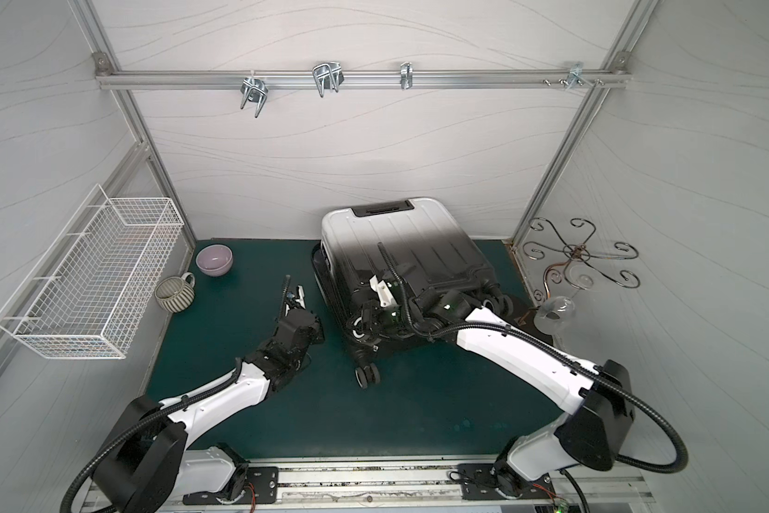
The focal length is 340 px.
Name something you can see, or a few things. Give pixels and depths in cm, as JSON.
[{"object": "purple ceramic bowl", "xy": [213, 260], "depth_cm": 114.0}]
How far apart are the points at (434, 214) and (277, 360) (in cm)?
64.5
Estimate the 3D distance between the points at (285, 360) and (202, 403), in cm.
19.1
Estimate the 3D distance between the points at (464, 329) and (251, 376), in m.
0.357
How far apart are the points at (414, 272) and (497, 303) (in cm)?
34.5
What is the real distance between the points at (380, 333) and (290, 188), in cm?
61.6
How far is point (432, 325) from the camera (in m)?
0.556
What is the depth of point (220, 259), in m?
1.139
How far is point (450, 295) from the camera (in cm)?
58.5
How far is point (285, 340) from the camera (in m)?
0.645
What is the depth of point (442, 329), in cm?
54.8
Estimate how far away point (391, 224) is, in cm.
97.8
